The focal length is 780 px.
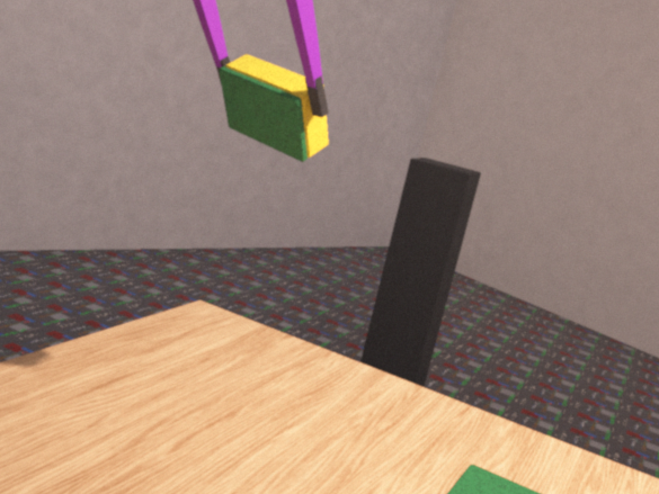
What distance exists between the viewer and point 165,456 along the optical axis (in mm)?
620

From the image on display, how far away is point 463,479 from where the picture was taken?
1.999 ft

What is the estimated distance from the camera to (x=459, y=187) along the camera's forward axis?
2.045 meters

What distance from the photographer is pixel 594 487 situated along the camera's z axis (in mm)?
737

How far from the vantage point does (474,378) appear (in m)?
2.777

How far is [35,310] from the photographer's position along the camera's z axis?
8.144ft
